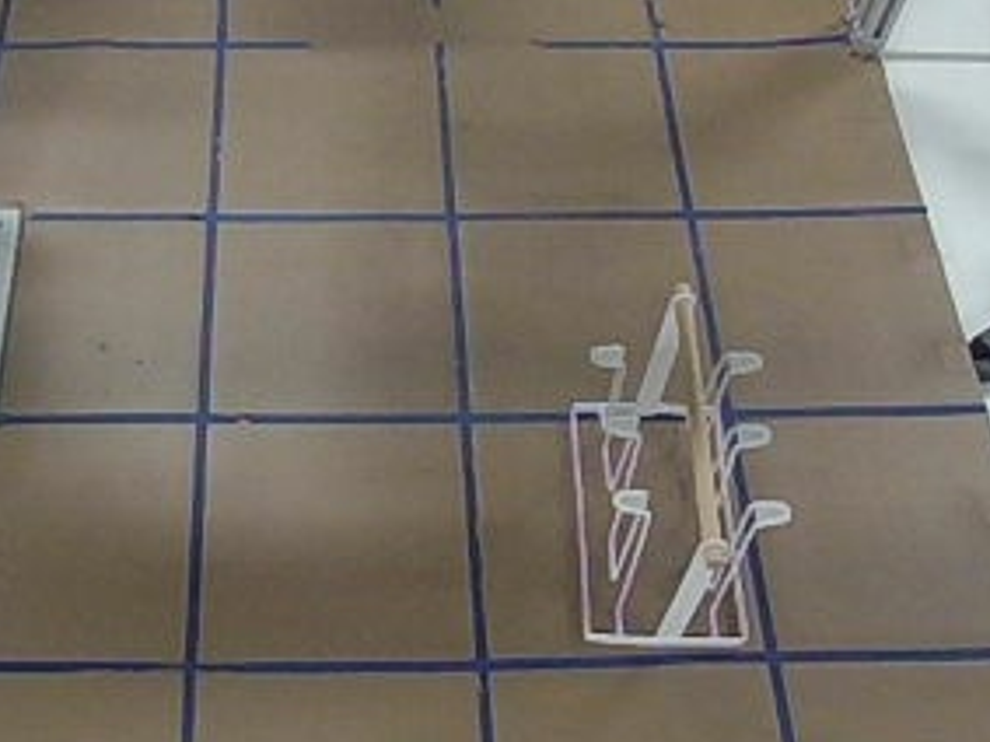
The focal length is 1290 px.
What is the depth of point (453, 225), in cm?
129.6
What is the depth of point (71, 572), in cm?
110.8
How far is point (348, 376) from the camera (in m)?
1.210
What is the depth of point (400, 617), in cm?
108.5
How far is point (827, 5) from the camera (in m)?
1.443
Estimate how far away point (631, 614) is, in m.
1.081
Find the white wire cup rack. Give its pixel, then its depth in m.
(662, 526), 1.118 m
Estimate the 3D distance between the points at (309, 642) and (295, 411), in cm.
22.7
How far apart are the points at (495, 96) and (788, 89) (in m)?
0.316
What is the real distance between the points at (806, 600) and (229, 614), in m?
0.486
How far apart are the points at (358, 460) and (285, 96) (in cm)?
46.2
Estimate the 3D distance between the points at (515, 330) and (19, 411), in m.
0.472
